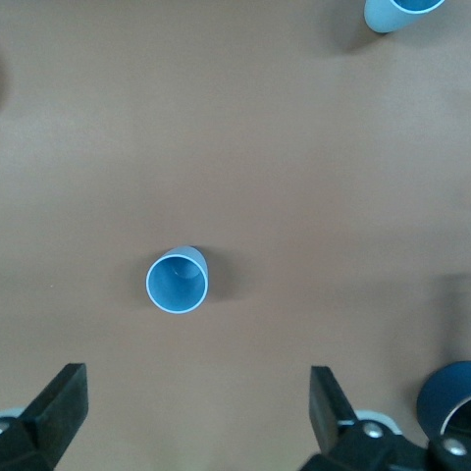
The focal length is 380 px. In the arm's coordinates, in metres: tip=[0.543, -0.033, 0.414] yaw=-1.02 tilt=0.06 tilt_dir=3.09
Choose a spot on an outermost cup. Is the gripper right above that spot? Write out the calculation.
Outermost cup: pixel (178, 280)
Where the gripper would land: (226, 231)
Gap right in the picture ~ -0.074 m
Gap up in the picture ~ -0.073 m
Picture right, in the arm's axes = (cos(yaw), sin(yaw)) = (cos(-1.02), sin(-1.02)) = (0.523, -0.852)
Picture up, in the arm's axes = (-sin(yaw), cos(yaw)) = (0.852, 0.523)
Move = gap right * picture right + gap up * picture up = -0.074 * (0.523, -0.852) + (-0.073) * (0.852, 0.523) = (-0.101, 0.025) m
New position = tip + move = (0.543, -0.033) + (-0.101, 0.025) = (0.442, -0.008) m
Distance to move = sqrt((-0.101)**2 + 0.025**2) = 0.104 m
Lined up (within 0.02 m)? 0.104 >= 0.02, so no
